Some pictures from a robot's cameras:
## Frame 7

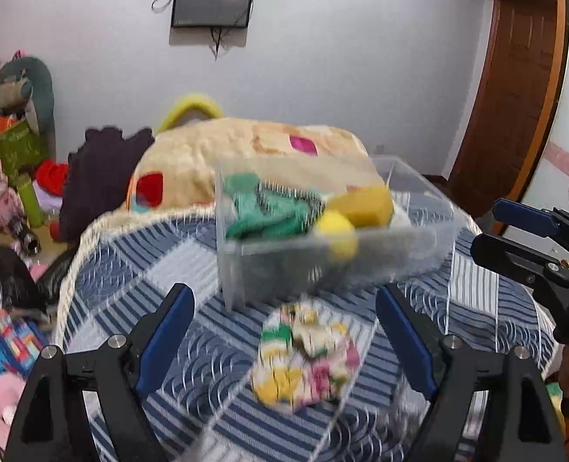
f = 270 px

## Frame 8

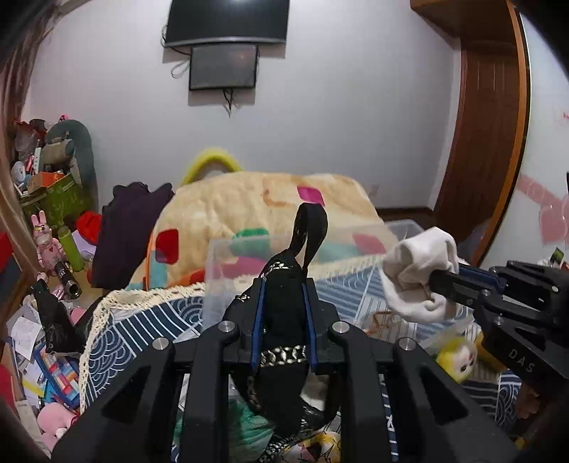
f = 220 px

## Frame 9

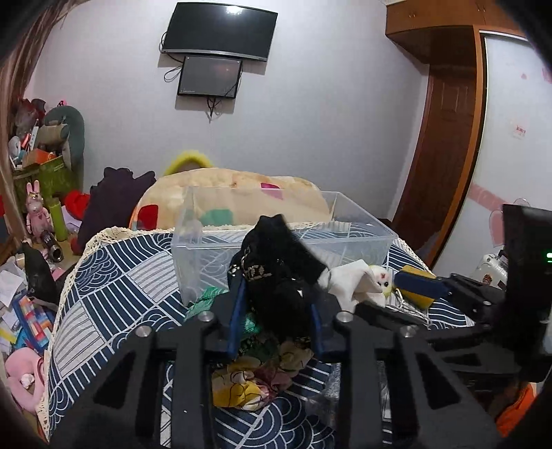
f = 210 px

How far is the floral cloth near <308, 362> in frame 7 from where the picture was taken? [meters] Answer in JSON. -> {"estimate_m": 0.18}
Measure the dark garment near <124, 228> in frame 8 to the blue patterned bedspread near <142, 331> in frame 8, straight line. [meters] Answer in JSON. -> {"estimate_m": 0.44}
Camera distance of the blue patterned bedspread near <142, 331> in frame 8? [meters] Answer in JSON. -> {"estimate_m": 0.19}
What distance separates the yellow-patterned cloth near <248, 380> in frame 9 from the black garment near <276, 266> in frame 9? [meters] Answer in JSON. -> {"estimate_m": 0.09}
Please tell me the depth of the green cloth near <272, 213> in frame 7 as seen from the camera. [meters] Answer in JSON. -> {"estimate_m": 0.20}
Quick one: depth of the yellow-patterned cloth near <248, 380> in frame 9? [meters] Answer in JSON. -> {"estimate_m": 0.12}
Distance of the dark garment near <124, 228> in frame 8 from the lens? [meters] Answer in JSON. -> {"estimate_m": 0.49}
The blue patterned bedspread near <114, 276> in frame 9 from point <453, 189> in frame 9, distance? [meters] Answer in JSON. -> {"estimate_m": 2.28}
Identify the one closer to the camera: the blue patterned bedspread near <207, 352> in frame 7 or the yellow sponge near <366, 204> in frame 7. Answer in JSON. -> {"estimate": "blue patterned bedspread"}
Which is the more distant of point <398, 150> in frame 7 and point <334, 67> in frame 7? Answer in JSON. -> {"estimate": "point <398, 150> in frame 7"}
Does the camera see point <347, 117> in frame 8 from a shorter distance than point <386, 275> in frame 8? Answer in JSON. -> {"estimate": false}
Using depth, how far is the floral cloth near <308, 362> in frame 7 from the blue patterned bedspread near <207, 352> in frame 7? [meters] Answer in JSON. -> {"estimate_m": 0.08}
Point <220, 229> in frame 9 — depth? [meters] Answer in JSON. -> {"estimate_m": 0.34}
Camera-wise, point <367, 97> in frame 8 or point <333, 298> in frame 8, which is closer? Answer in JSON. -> {"estimate": "point <333, 298> in frame 8"}
